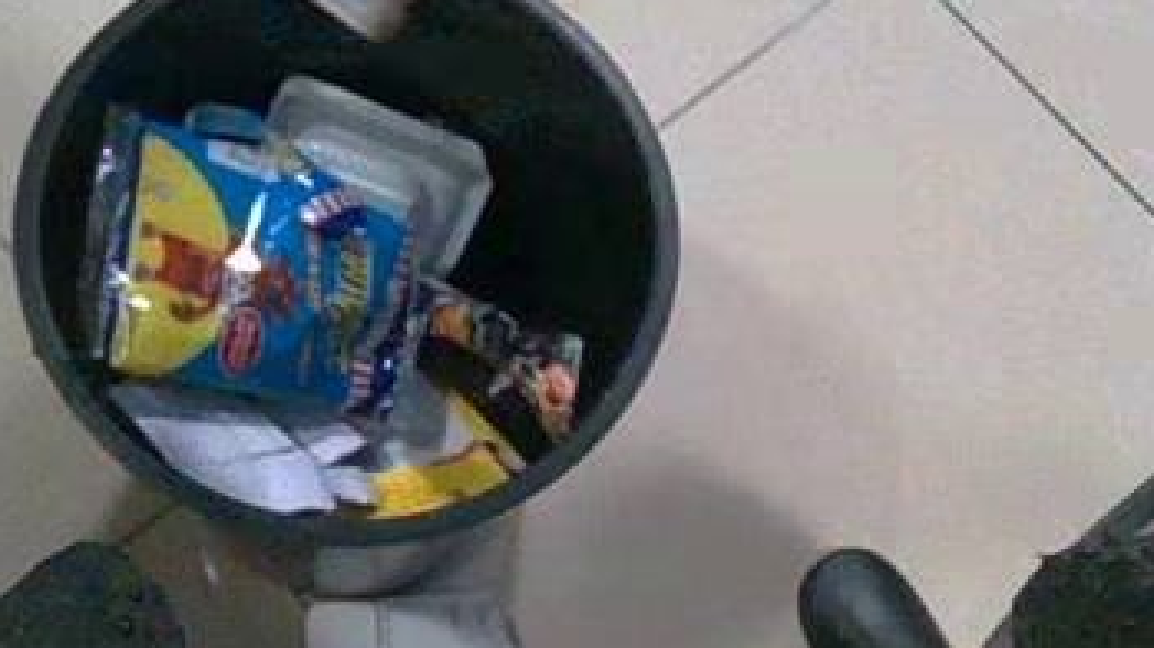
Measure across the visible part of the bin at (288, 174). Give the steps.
True size ≈ 24.6 cm
Endpoints: (136, 0), (554, 478)
Size in pixels = √((554 − 136)² + (478 − 0)²) = 635 px
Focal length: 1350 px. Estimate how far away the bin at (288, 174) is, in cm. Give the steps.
Depth = focal length × true size / size in pixels = 1350 × 24.6 / 635 = 52.3 cm
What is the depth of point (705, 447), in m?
0.736
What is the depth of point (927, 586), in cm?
72.1
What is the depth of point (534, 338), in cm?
53.5
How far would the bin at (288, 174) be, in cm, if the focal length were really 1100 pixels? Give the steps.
Depth = focal length × true size / size in pixels = 1100 × 24.6 / 635 = 42.6 cm
